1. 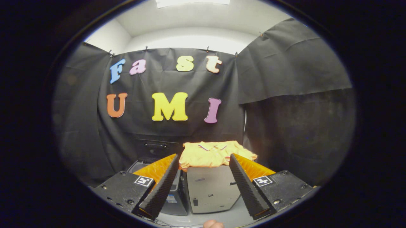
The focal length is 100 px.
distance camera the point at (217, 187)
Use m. 0.418 m
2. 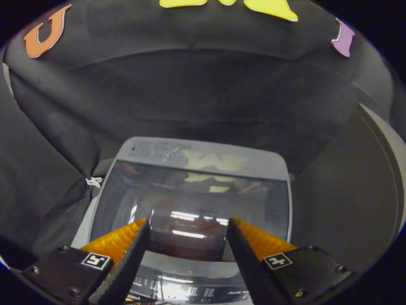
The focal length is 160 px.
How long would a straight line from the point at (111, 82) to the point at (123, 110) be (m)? 0.154 m
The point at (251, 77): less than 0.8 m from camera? Yes
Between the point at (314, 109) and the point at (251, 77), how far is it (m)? 0.317 m
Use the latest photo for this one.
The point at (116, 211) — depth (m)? 0.241 m
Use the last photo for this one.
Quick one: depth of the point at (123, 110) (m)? 0.550 m
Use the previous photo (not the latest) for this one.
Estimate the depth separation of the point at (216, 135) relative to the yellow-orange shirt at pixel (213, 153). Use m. 0.616 m
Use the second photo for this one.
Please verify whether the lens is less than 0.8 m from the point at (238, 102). Yes
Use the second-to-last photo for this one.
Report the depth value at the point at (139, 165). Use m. 0.570 m
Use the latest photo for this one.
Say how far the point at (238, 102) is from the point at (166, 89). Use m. 0.248 m
